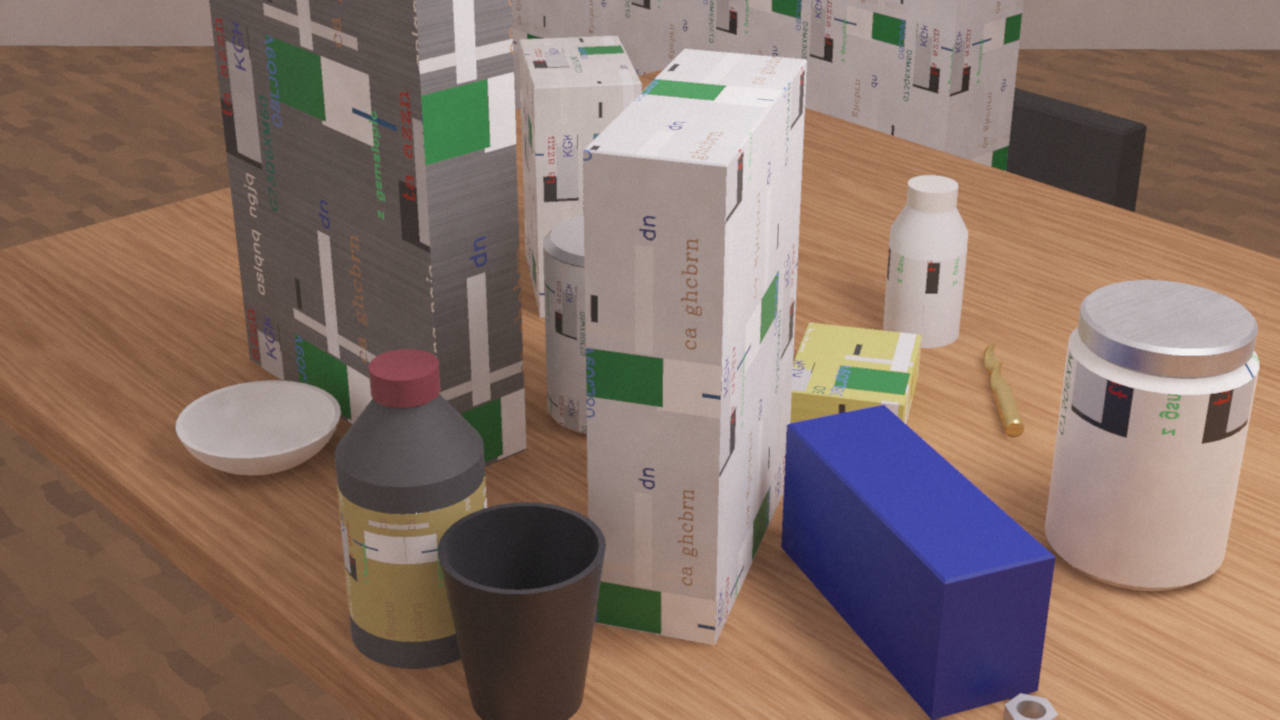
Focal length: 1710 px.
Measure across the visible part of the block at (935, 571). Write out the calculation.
Actual span: about 16.5 cm
Opposite edges: (804, 421), (1037, 689)
Apparent span = sqrt((1037 - 804)^2 + (689 - 421)^2) = 355 px
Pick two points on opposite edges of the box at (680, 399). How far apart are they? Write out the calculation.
Actual span: about 27.4 cm
Opposite edges: (670, 636), (697, 50)
Apparent span = sqrt((697 - 670)^2 + (636 - 50)^2) = 587 px
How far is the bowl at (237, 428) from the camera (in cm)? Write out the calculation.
Actual span: about 8.5 cm
Opposite edges: (176, 428), (335, 428)
Apparent span = 335 - 176 = 159 px
Depth = focal length * actual span / apparent span = 1710 * 8.5 / 159 = 91.4 cm
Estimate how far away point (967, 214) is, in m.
1.26
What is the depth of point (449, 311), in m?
0.87
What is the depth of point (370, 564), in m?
0.75
